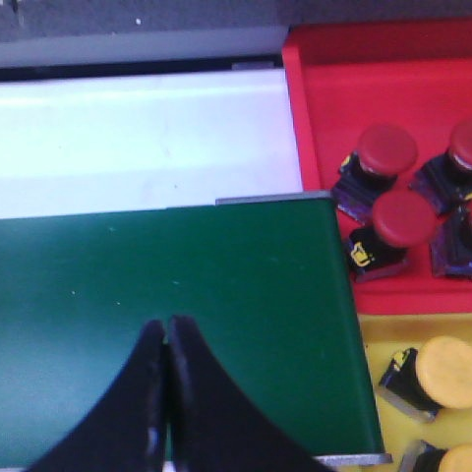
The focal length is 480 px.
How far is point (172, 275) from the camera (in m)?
0.296
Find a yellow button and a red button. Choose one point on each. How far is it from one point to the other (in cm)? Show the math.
Yellow button: pixel (448, 364), depth ≈ 25.8 cm
Red button: pixel (405, 220), depth ≈ 29.2 cm
Difference across the image ≈ 7.6 cm
Depth difference = 29.2 - 25.8 = 3.4 cm
Straight-line distance = sqrt(difference across the image^2 + depth difference^2) = sqrt(7.6^2 + 3.4^2) = 8.3 cm
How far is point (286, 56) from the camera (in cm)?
41.1
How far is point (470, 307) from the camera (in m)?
0.314
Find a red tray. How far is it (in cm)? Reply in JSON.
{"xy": [409, 74], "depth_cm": 42.8}
